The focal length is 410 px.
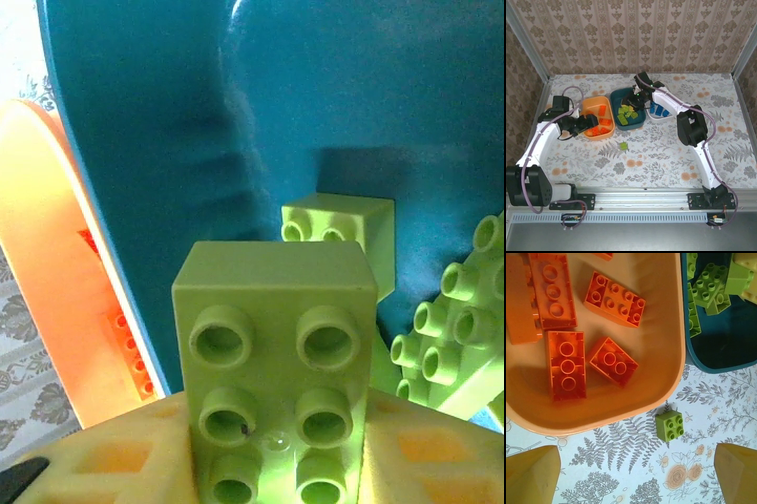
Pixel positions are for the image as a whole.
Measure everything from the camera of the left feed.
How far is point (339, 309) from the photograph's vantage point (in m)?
0.064

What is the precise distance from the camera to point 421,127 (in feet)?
0.370

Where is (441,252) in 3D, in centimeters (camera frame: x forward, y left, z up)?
(12.1, -5.7, 0.0)

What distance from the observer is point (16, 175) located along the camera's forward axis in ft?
0.774

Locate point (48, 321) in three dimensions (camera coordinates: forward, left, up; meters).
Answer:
(0.273, 0.133, -0.045)

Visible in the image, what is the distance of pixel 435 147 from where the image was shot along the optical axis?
11.1 cm

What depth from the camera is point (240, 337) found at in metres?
0.068

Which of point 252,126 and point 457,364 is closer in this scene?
point 457,364

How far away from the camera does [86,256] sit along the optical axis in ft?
0.944

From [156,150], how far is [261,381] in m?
0.100

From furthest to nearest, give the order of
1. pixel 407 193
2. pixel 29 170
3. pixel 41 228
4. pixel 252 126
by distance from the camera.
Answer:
pixel 41 228 → pixel 29 170 → pixel 252 126 → pixel 407 193

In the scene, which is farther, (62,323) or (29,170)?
(62,323)

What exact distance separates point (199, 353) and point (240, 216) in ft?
0.327

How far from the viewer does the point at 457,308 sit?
0.107 meters

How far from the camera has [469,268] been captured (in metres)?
0.103

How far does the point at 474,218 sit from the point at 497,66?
0.038 meters

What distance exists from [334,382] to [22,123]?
0.164m
